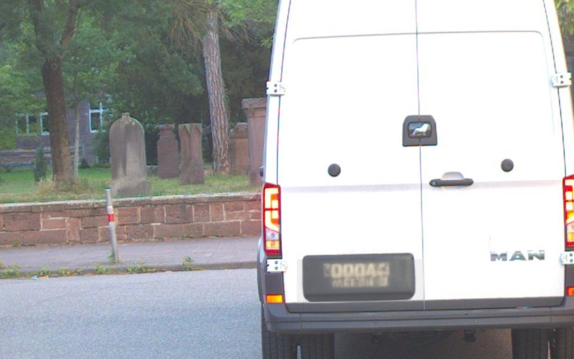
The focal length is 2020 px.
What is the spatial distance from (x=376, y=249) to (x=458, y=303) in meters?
0.57

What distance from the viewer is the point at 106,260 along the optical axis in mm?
26705

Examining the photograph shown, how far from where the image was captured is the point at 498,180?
11731 millimetres

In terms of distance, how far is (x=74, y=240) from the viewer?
28563 millimetres

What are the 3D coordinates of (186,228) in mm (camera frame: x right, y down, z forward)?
(-1426, 692, 28513)

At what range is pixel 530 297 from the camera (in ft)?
38.4

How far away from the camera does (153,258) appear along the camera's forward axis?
87.0 ft

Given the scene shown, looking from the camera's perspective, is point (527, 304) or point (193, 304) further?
point (193, 304)

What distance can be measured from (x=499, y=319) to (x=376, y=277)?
0.75 m

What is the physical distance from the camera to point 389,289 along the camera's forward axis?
1173 centimetres

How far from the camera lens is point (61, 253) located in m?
27.9

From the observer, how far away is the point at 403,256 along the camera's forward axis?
11770mm

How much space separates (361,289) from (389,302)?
176 mm

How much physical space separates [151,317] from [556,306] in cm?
728

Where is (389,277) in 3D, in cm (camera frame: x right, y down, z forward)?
(60, 57, 1178)

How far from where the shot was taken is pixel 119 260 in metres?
26.6

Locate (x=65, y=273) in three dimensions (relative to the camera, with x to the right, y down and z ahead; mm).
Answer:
(-2775, 1168, 25288)

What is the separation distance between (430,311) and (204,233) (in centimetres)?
1685

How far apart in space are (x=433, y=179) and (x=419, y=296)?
0.68m
